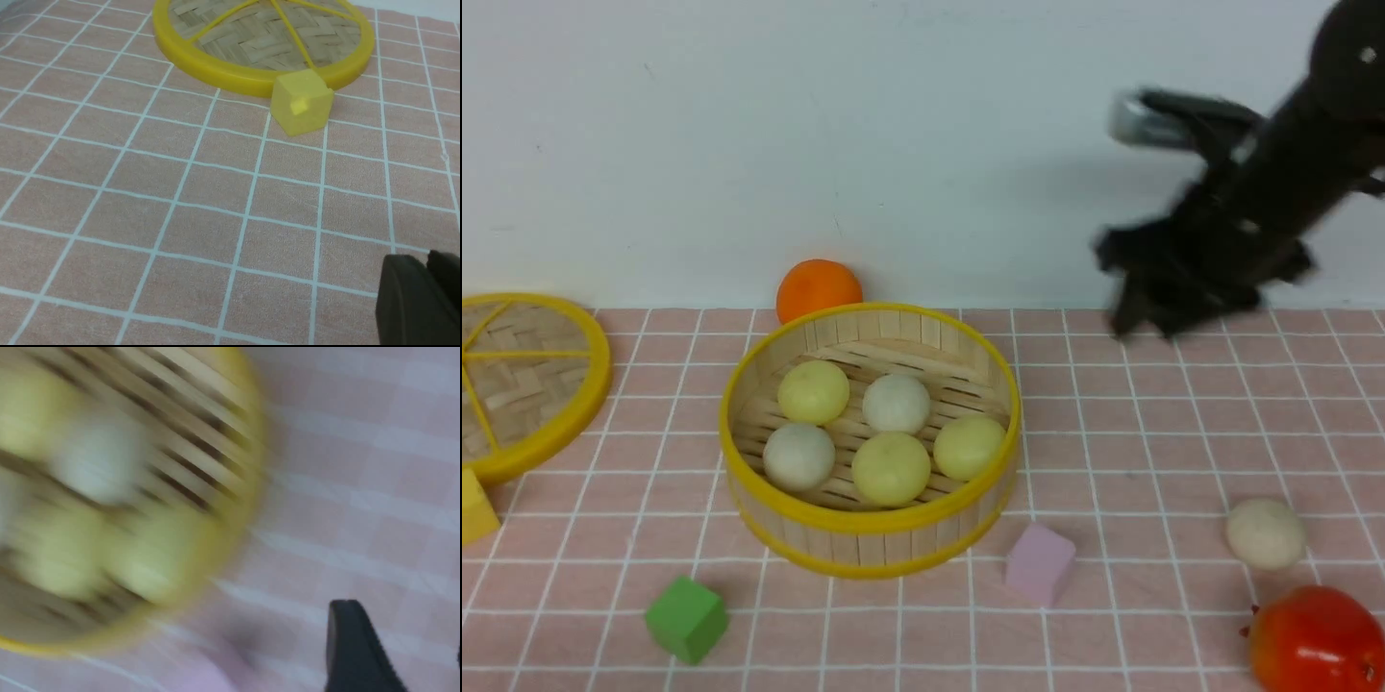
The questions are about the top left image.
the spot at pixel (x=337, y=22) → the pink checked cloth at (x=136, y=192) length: 0.305 m
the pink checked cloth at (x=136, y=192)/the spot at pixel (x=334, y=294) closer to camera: the spot at pixel (x=334, y=294)
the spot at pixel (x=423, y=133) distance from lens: 0.399 m
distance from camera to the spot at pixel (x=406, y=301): 0.087 m
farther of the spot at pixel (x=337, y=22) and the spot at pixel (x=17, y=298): the spot at pixel (x=337, y=22)
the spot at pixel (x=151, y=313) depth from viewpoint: 0.242 m
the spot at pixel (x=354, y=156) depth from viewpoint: 0.364 m
